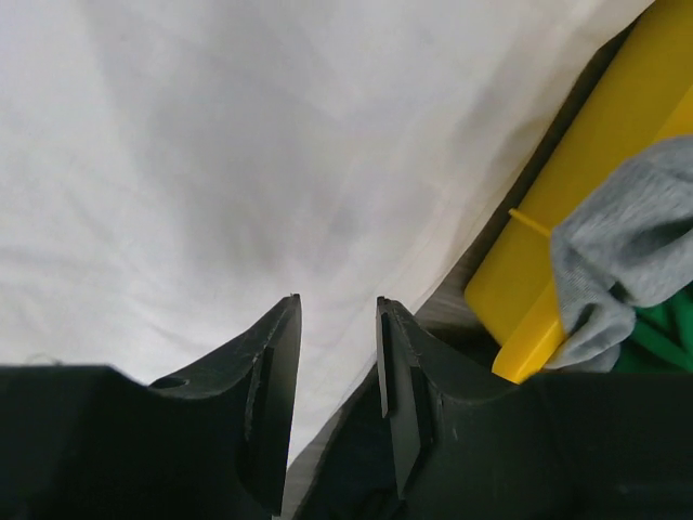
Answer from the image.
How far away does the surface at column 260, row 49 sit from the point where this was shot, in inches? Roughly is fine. 5 inches
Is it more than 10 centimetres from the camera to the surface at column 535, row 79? yep
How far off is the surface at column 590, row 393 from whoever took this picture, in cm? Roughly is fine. 3 centimetres
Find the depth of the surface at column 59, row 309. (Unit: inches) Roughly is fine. 6 inches
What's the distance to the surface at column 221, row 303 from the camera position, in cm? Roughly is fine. 18 centimetres
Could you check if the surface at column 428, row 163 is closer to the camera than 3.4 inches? nope
